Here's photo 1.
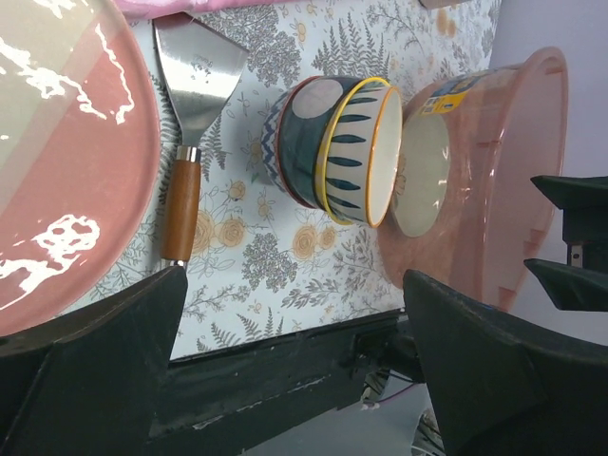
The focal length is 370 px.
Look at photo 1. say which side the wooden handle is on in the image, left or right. Left
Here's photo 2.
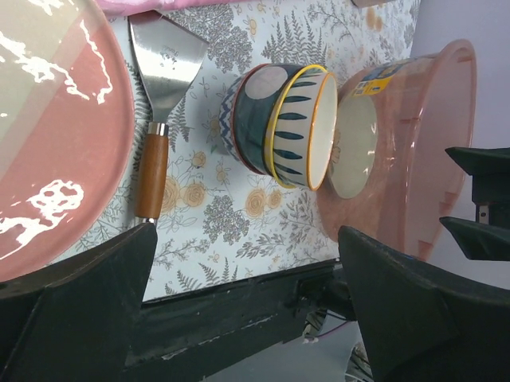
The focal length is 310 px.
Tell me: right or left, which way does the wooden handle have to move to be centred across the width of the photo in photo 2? Right
